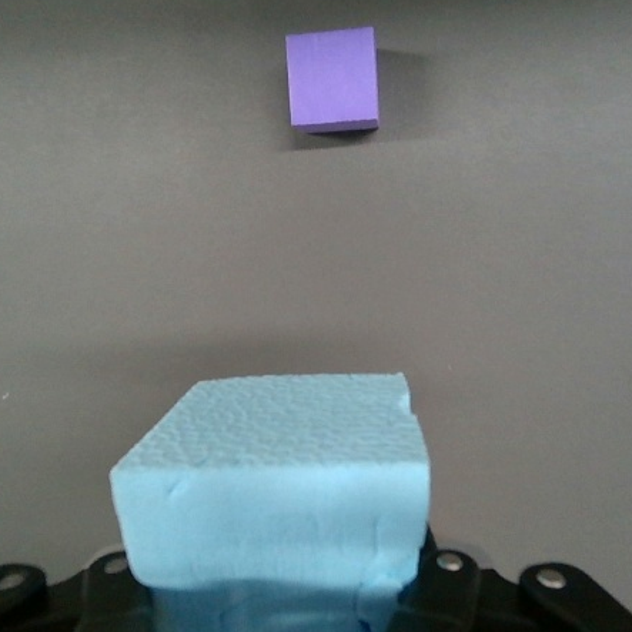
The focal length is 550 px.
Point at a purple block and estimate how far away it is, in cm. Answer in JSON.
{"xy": [333, 89], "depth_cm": 37.8}
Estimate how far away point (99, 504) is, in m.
0.559
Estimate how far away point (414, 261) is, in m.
0.458
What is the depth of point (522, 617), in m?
0.102
